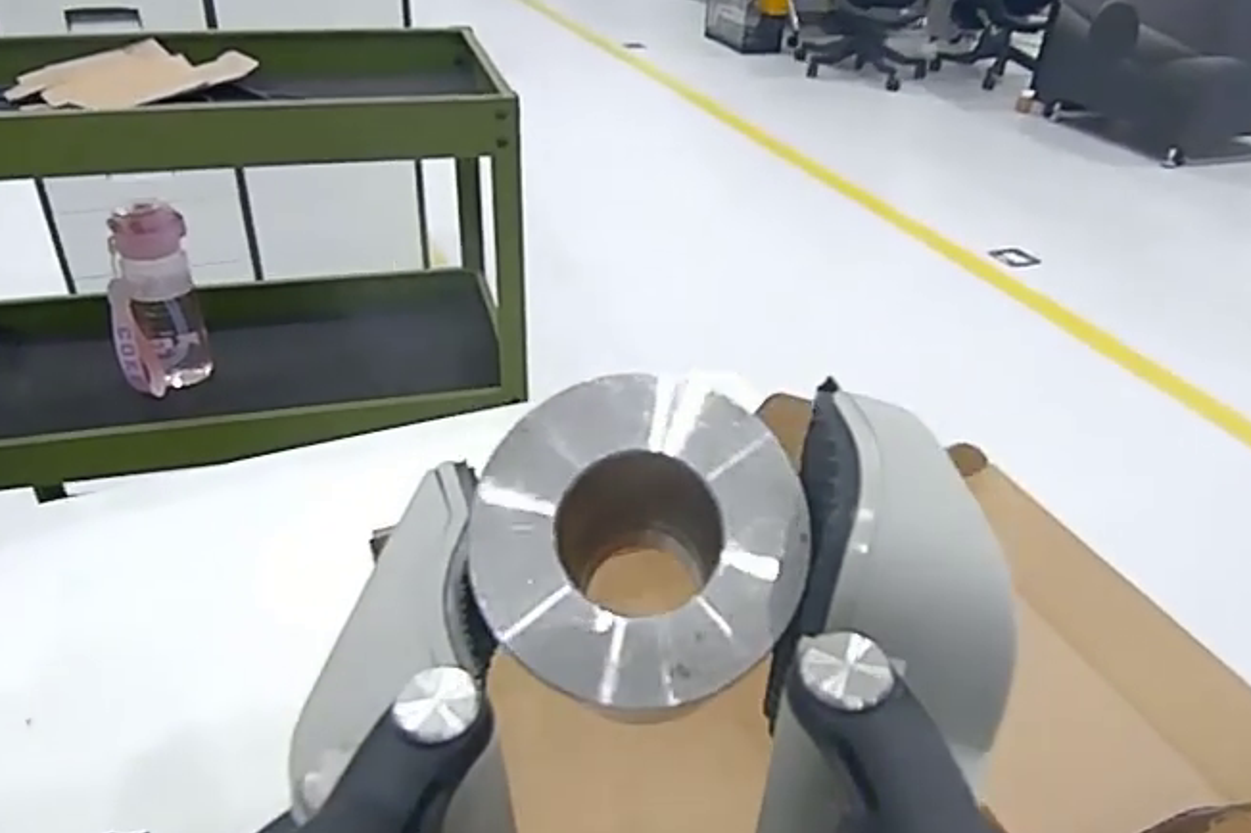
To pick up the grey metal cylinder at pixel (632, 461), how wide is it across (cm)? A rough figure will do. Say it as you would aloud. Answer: Four centimetres
